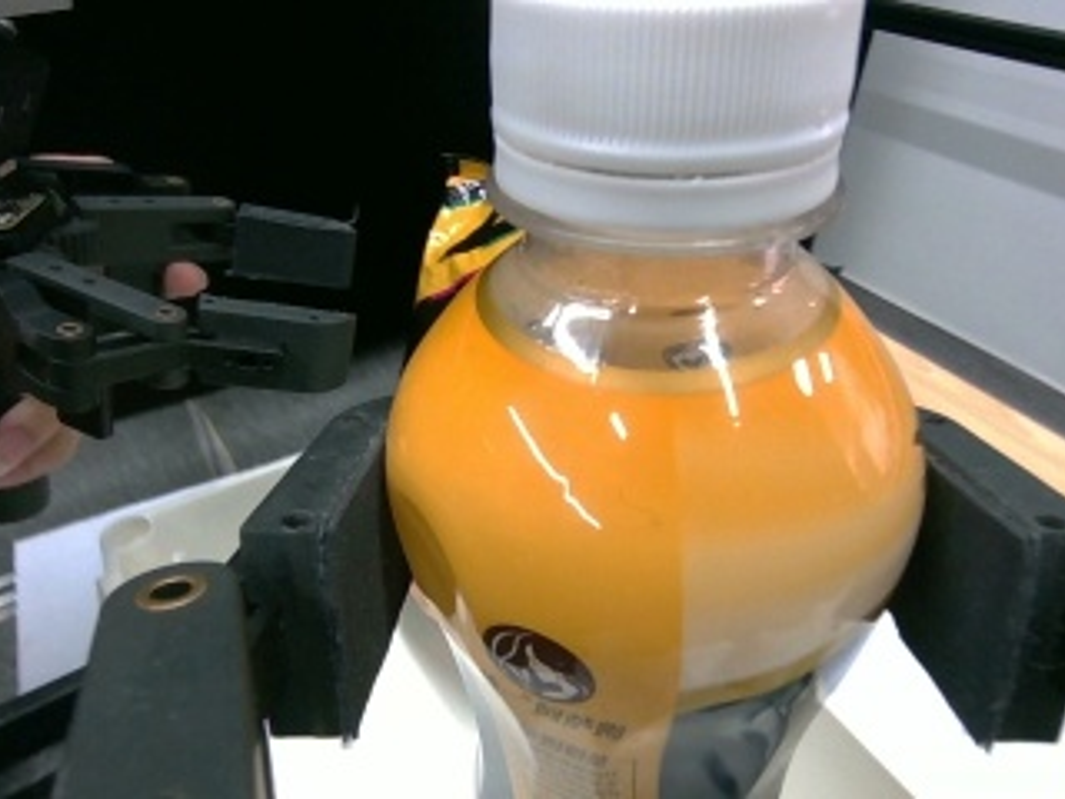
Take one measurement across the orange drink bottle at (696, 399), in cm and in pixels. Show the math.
True size ≈ 5.6 cm
Edges: (394, 399), (910, 399)
Size in the image = 910 − 394 = 516 px
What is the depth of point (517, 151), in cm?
6.2
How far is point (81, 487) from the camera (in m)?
1.210
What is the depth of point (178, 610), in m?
0.062
